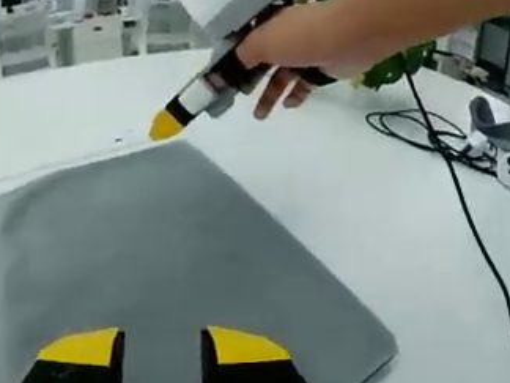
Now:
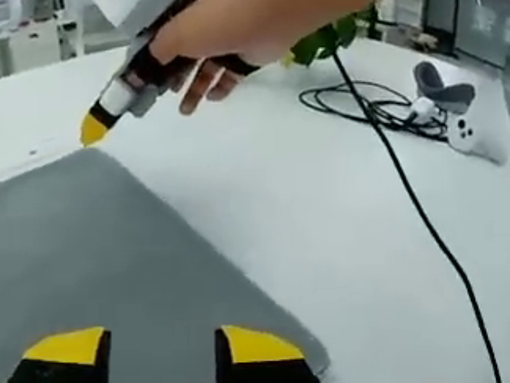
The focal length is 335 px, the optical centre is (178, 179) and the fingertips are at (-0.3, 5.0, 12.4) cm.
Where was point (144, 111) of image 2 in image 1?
[220, 112]
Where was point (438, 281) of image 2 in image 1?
[484, 295]
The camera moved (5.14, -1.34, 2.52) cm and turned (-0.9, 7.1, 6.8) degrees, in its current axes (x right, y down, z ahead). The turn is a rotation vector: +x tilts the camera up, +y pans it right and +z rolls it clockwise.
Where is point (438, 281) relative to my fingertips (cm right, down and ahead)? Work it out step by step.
Same point in image 1: (484, 295)
Lens distortion: too large to triangulate
Depth ≈ 22.0 cm
Right of the camera ≈ 23.2 cm
Down from the camera ≈ 9.1 cm
From the fingertips = (right, down, depth) - fingertips = (23.2, 9.1, 22.0) - (-0.3, 5.0, 12.4) = (23.5, 4.1, 9.6) cm
Between the fingers? no
